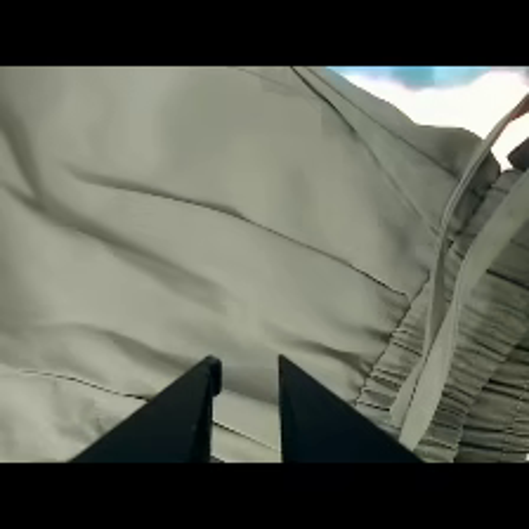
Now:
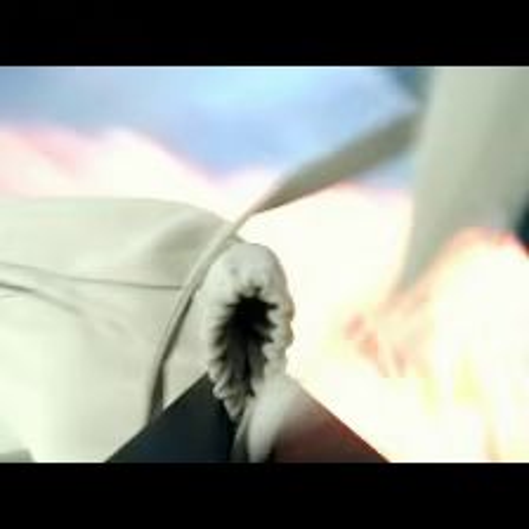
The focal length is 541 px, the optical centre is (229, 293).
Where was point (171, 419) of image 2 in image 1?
on the gripper
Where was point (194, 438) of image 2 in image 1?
on the gripper
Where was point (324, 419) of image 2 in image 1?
on the gripper
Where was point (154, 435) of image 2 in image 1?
on the gripper
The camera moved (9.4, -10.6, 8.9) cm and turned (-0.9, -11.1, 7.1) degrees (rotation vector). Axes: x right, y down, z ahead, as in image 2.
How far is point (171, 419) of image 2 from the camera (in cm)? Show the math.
Same point in image 1: it moves with the camera, so can't triangulate
Depth ≈ 12.2 cm
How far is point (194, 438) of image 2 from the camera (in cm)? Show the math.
Same point in image 1: it moves with the camera, so can't triangulate
Depth ≈ 11.2 cm
